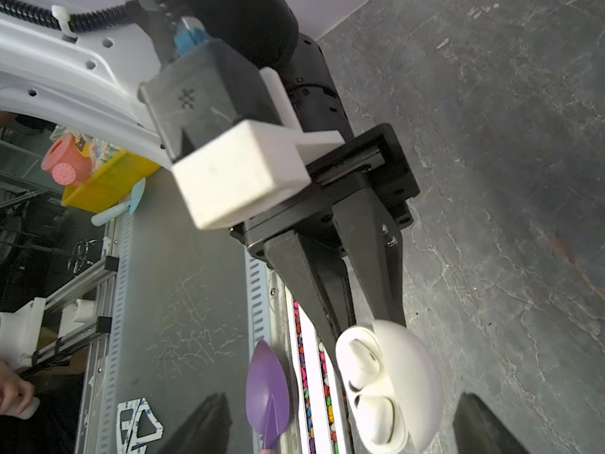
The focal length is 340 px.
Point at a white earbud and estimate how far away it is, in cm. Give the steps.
Location: (373, 409)
Opposite edges: (355, 419), (394, 422)
Apparent size = √((394 - 355)² + (422 - 419)²) = 39 px
Actual size ≈ 1.5 cm
Depth = focal length × actual size / apparent size = 340 × 1.5 / 39 = 13.1 cm
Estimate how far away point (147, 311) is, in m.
0.623
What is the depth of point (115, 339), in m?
0.655
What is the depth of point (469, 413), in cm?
8.6
